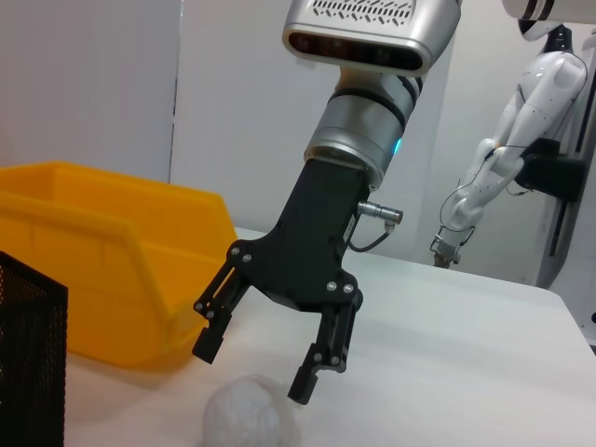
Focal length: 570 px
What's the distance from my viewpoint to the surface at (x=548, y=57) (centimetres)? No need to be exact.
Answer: 182 centimeters
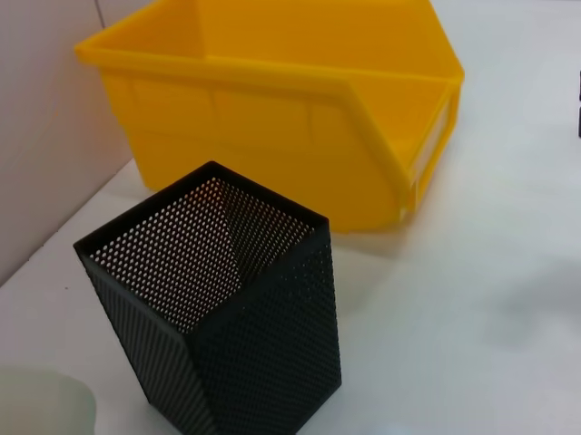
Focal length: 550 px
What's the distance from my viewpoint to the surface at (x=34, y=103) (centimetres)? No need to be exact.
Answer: 37 centimeters
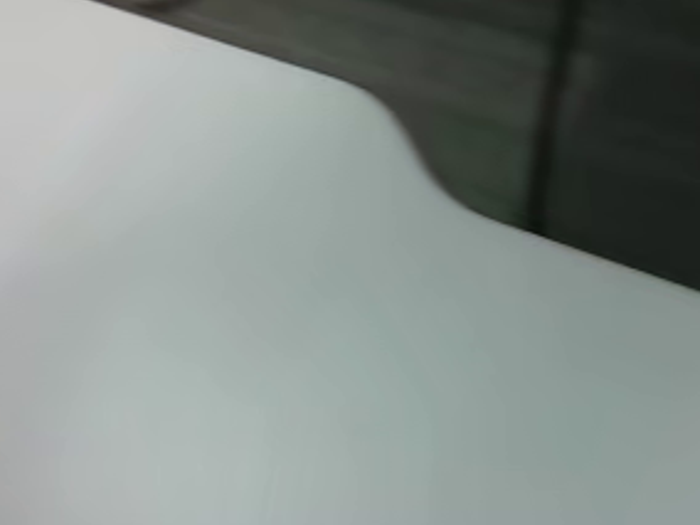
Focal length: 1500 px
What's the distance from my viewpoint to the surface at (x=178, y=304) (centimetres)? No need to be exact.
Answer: 42 centimeters
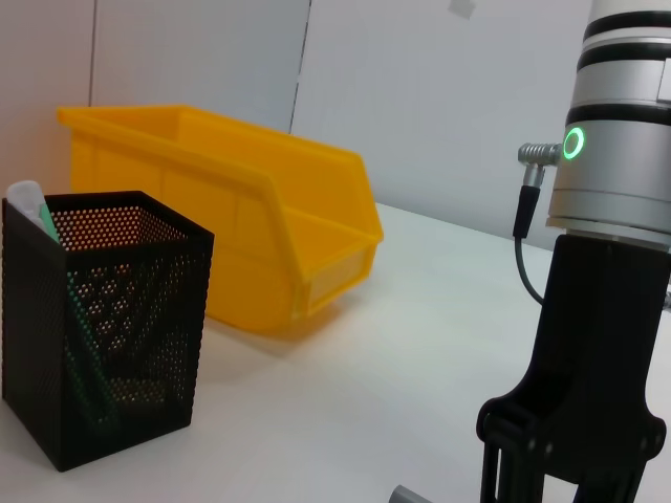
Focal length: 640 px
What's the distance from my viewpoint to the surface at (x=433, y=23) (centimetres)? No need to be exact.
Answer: 82 centimeters
